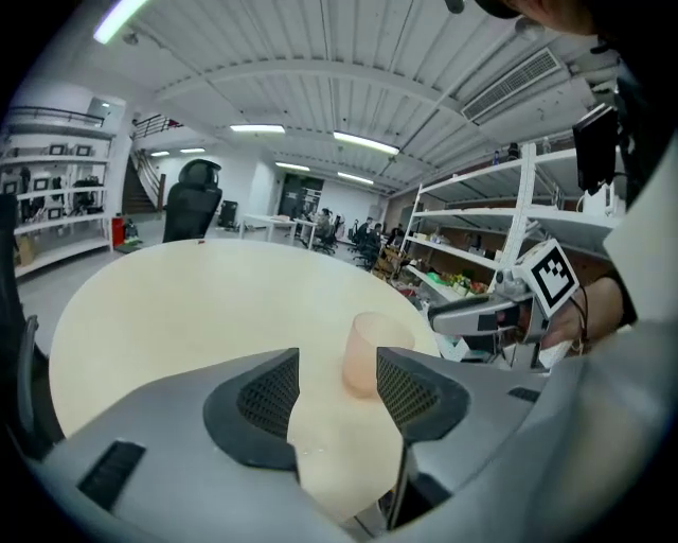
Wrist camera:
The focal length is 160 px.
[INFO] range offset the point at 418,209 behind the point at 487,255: 1.70 metres.
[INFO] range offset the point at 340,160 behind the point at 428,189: 2.31 metres.
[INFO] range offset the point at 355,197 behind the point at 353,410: 4.91 metres.
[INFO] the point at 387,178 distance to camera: 4.92 metres.
